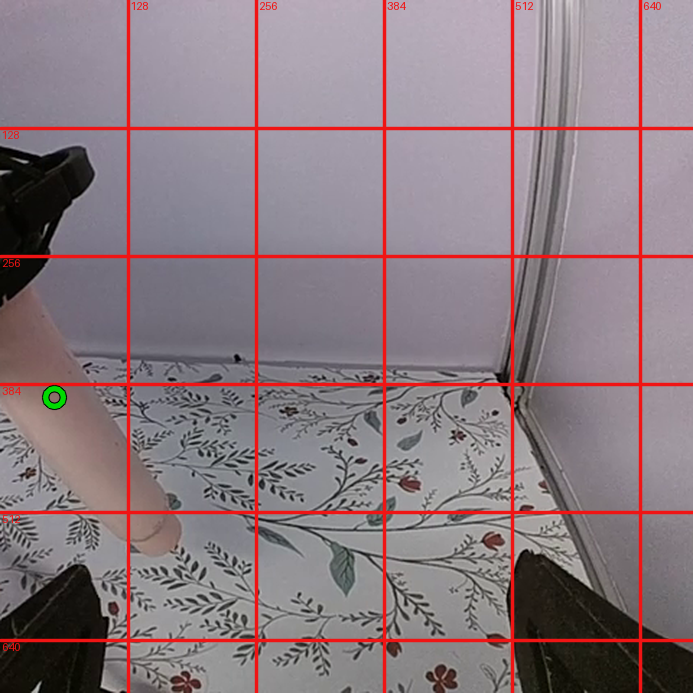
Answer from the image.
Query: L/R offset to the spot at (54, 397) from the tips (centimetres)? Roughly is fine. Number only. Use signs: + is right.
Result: -8
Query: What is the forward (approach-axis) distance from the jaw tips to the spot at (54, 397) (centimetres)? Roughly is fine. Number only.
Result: 6
